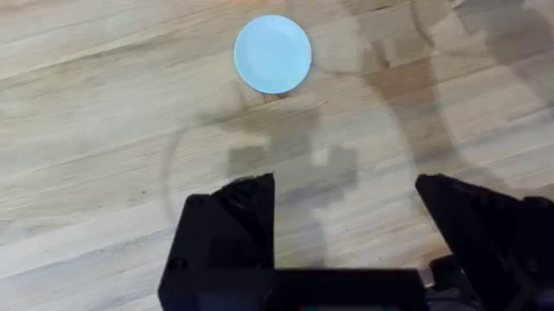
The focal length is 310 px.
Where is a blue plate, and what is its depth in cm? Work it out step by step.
Pixel: (273, 53)
Edges: (233, 55), (312, 55)
Size in pixels = 312 − 233 = 79 px
Physical size ≈ 11.7 cm
Distance from the camera = focal length × physical size ÷ size in pixels = 310 × 11.7 ÷ 79 = 45.9 cm
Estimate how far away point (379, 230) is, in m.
0.502
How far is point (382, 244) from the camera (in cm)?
50.4
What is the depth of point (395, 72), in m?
0.489
